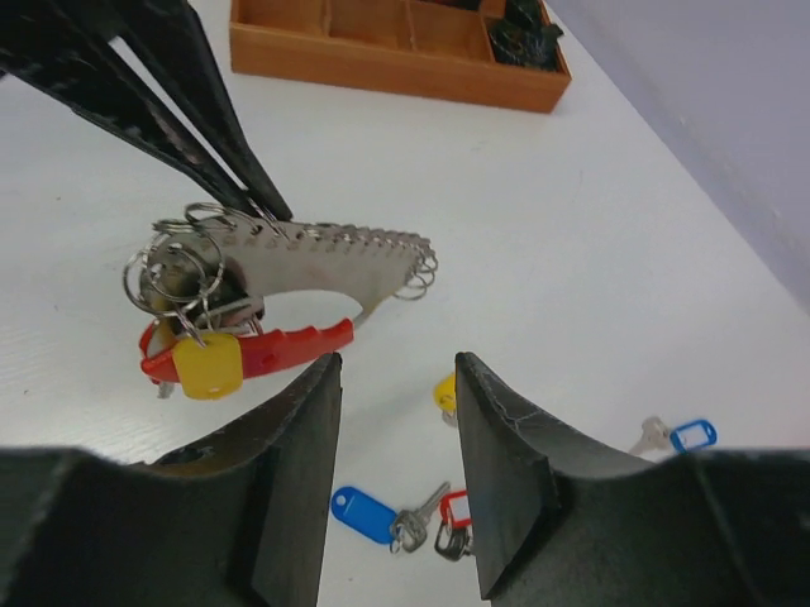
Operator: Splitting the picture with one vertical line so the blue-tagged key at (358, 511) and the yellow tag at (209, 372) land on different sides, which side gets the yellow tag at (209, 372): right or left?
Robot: left
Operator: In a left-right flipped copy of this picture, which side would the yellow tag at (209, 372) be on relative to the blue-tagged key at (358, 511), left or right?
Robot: right
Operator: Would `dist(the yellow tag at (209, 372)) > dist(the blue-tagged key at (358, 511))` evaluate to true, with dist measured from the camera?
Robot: no
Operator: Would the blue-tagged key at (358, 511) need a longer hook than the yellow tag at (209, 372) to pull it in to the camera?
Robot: yes
